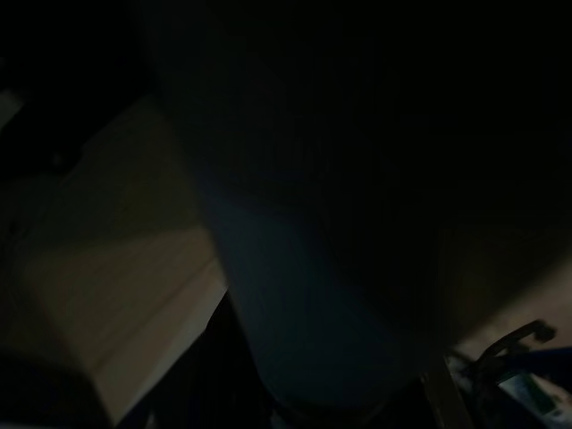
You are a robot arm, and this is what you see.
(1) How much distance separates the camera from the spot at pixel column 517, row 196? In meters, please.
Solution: 0.066 m
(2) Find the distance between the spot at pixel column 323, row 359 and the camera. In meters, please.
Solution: 0.063 m
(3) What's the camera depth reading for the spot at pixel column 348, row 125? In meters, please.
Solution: 0.069 m
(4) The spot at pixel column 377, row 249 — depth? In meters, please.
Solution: 0.066 m
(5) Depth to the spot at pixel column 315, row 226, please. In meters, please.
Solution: 0.068 m
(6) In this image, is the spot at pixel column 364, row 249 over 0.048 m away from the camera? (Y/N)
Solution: Y
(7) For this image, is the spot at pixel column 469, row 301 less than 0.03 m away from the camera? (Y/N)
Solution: N
